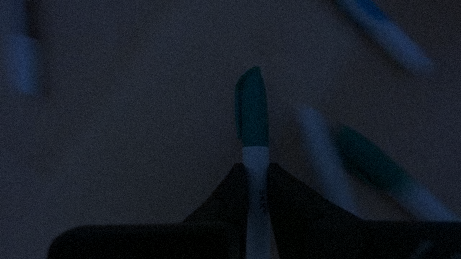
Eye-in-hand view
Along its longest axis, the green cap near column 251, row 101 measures 0.03 m.
